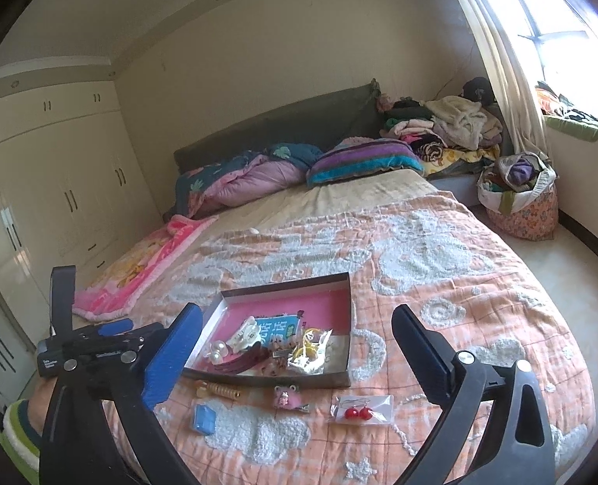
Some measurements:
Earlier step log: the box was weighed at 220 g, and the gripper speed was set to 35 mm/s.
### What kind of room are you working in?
You are working in a bedroom.

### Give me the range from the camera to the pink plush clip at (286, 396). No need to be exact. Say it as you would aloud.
Ten inches

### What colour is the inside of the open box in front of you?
The inside of the open box is pink.

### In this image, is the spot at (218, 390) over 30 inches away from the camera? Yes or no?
No

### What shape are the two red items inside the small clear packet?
Round

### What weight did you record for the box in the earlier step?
The box was recorded at 220 g.

